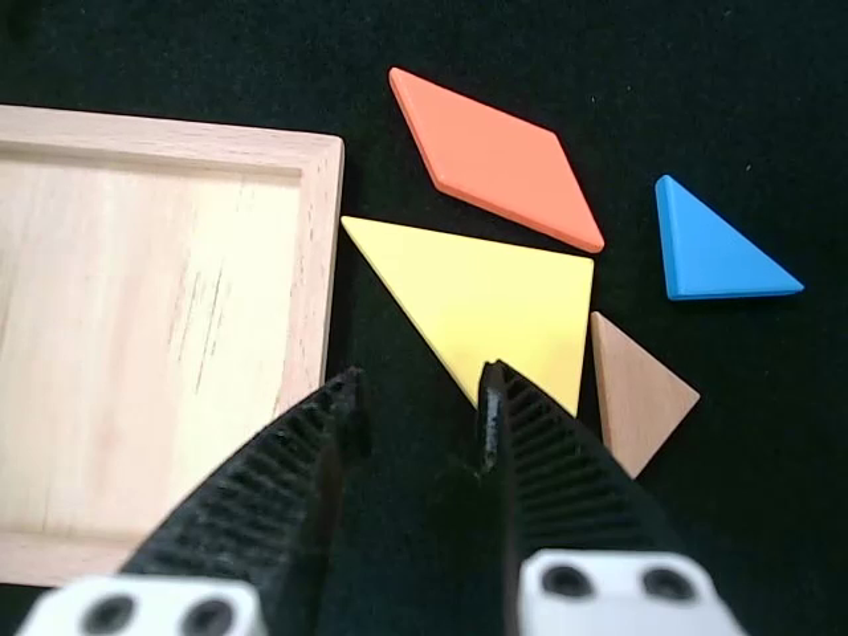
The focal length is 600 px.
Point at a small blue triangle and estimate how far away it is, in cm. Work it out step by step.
Location: (716, 244)
Endpoints: (677, 300), (735, 229)
Apparent span = √((735 - 677)² + (300 - 229)²) = 92 px
Actual span ≈ 2.5 cm
Depth = focal length · actual span / apparent span = 600 · 2.5 / 92 = 16.3 cm
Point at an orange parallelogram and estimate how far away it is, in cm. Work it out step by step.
Location: (494, 158)
Endpoints: (477, 205), (513, 117)
Apparent span = √((513 - 477)² + (205 - 117)²) = 95 px
Actual span ≈ 2.7 cm
Depth = focal length · actual span / apparent span = 600 · 2.7 / 95 = 17.1 cm
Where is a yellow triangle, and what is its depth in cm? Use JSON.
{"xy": [497, 312], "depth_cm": 16.0}
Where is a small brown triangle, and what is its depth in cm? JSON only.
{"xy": [635, 391], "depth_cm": 15.8}
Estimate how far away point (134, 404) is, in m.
0.159
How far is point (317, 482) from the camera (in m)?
0.100
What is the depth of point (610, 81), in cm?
17.7
